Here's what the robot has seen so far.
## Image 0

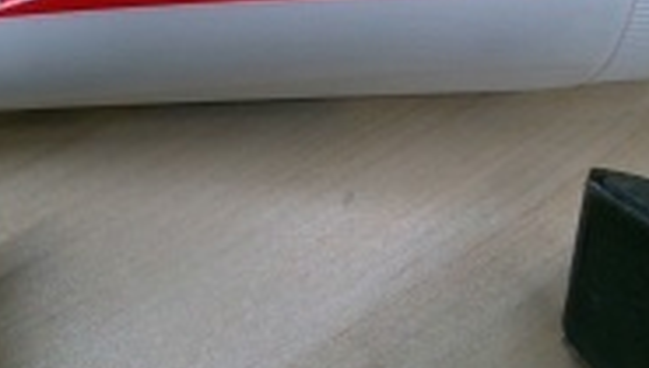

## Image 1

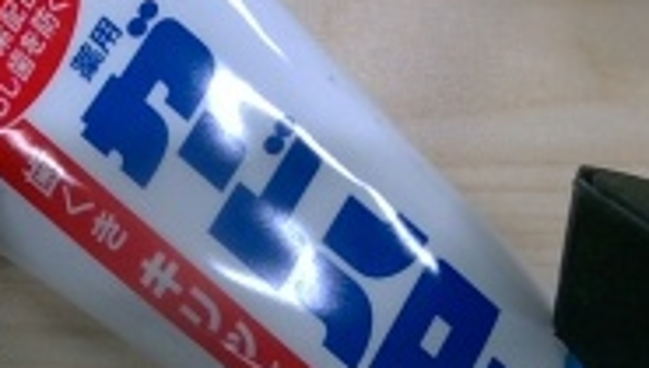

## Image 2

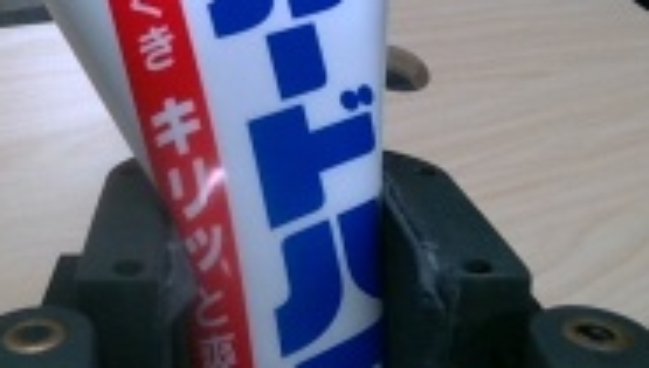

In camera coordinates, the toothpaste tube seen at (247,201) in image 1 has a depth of 99 mm.
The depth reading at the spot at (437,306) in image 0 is 111 mm.
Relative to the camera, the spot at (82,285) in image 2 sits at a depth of 73 mm.
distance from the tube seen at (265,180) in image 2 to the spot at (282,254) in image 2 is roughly 9 mm
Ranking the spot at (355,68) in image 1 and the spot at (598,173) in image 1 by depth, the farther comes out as the spot at (355,68) in image 1.
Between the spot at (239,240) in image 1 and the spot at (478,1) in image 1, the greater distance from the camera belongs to the spot at (478,1) in image 1.
